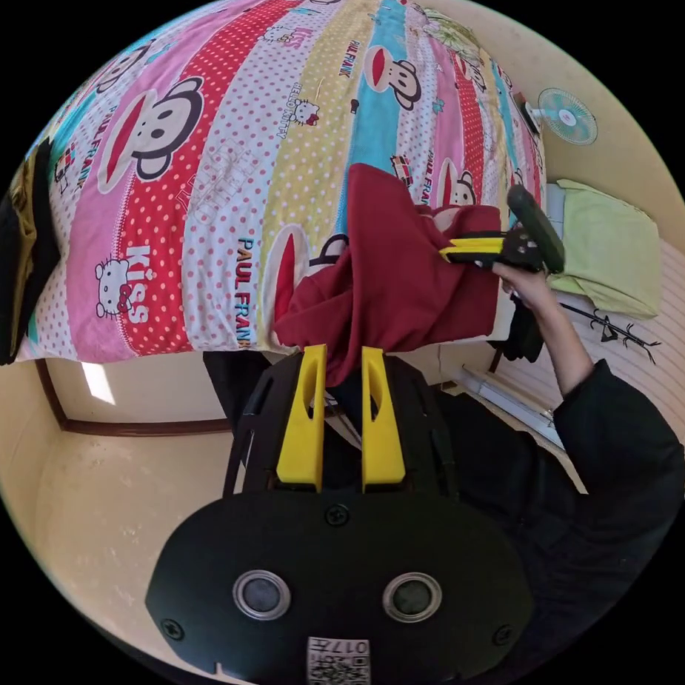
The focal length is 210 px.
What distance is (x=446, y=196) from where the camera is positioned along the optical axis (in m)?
0.45

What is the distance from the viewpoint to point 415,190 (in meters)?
0.41

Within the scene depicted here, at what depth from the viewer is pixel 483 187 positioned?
488mm

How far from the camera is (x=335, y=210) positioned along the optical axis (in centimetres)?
34.5

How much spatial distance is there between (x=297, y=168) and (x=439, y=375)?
2.06m

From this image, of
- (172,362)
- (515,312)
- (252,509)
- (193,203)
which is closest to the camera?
(252,509)

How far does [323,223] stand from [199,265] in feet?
0.73

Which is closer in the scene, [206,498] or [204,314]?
[204,314]

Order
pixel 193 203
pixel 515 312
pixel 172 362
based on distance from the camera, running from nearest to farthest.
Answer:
pixel 193 203 < pixel 515 312 < pixel 172 362

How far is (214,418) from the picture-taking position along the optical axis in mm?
1096

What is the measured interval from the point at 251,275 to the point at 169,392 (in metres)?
1.08

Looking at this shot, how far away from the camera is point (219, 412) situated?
3.604 ft

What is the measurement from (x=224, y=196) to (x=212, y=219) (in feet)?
0.14

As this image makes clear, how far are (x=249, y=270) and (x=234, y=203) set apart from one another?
0.12m

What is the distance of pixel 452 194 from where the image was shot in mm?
452

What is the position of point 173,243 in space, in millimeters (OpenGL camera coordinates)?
(-258, 154, -236)

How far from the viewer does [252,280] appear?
0.32 metres

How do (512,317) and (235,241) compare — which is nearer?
(235,241)

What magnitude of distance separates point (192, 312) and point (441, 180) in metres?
0.65

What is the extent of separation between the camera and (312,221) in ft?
1.10

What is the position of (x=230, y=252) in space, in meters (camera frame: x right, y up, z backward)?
(-0.177, 0.144, -0.287)

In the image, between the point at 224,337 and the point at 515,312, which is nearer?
the point at 224,337

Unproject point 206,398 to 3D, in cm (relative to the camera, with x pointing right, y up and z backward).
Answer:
(-78.9, -31.1, -102.8)
